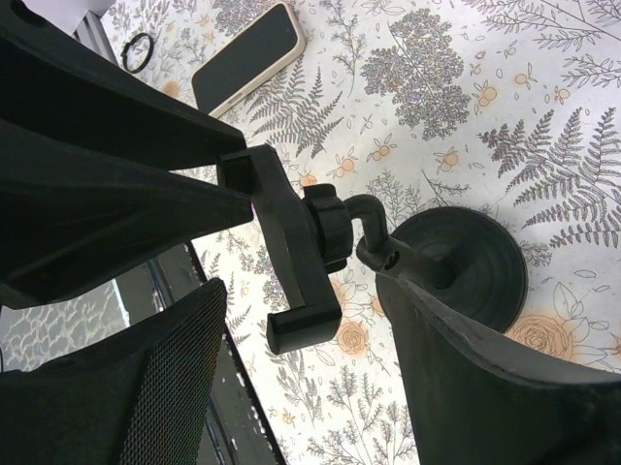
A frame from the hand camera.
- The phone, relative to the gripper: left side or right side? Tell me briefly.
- Left!
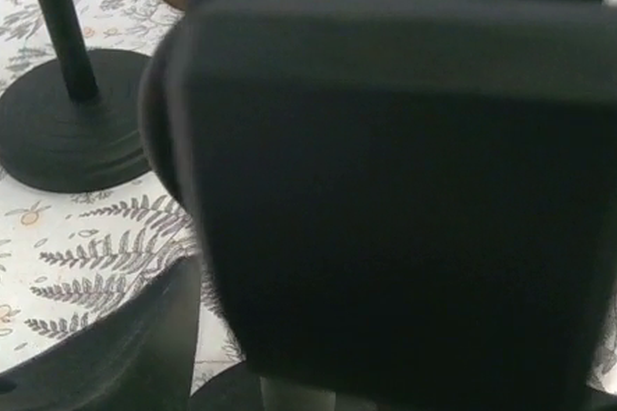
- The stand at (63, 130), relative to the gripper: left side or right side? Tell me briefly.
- Left!
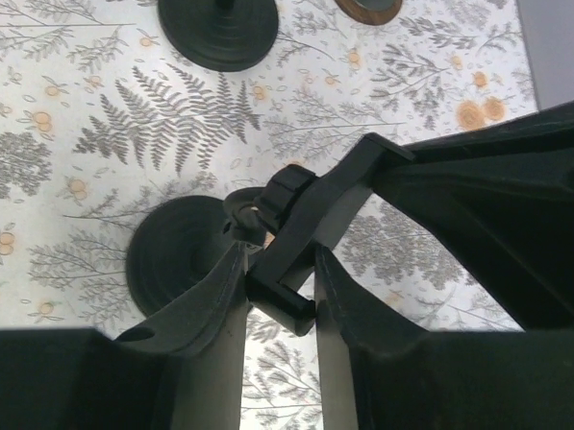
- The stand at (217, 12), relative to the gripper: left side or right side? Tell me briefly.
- Left!
